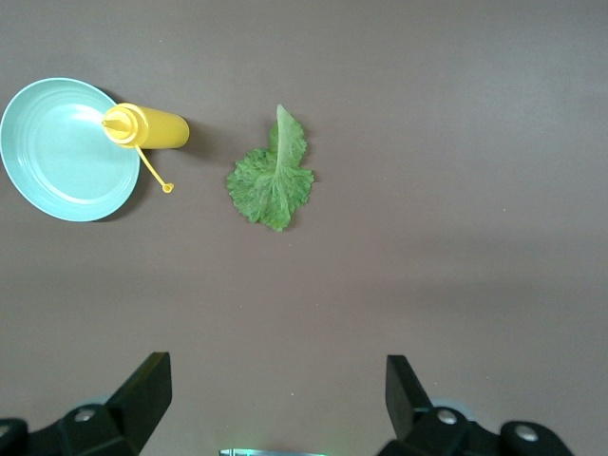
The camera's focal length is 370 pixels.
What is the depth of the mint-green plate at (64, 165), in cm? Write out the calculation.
Real span ≈ 19.9 cm
Edge pixels: (36, 81), (96, 219)
Span in pixels = √((96 − 36)² + (219 − 81)²) = 150 px
Distance from the camera = focal length × real span / span in pixels = 370 × 19.9 / 150 = 49.1 cm
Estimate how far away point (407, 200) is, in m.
0.542
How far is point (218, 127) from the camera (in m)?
0.526
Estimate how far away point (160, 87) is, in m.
0.515
